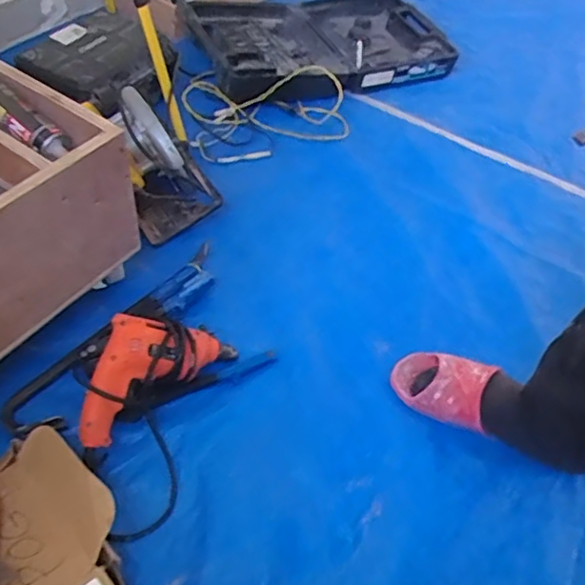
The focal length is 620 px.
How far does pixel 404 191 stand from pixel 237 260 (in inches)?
14.74

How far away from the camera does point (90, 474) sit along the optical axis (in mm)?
679

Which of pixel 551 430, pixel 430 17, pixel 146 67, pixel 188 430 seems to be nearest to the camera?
pixel 551 430

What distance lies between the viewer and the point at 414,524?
803 millimetres

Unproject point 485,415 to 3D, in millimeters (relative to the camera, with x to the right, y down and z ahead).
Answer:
(269, 172, 868)

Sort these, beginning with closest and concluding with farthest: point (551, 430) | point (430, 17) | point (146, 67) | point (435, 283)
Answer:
point (551, 430), point (435, 283), point (146, 67), point (430, 17)

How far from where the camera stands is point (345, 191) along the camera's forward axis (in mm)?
1208

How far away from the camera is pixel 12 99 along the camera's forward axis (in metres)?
0.808

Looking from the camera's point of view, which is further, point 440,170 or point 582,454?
point 440,170

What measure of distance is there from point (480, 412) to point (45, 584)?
59.1cm

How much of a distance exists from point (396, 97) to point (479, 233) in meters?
0.410

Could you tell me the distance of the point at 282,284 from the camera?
1.042 metres

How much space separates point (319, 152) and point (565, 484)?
29.84 inches

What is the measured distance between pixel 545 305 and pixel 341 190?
1.399 ft

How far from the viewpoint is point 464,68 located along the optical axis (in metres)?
1.470

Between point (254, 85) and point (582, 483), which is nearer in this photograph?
point (582, 483)

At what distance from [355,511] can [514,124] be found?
98.0 cm

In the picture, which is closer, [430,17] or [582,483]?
[582,483]

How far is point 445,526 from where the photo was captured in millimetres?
807

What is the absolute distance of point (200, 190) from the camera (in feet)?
3.504

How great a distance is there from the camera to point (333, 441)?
0.882m

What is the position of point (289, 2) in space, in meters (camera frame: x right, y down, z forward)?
(-0.009, -0.716, 1.537)

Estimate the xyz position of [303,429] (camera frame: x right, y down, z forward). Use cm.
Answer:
(1.6, 19.8, 89.0)
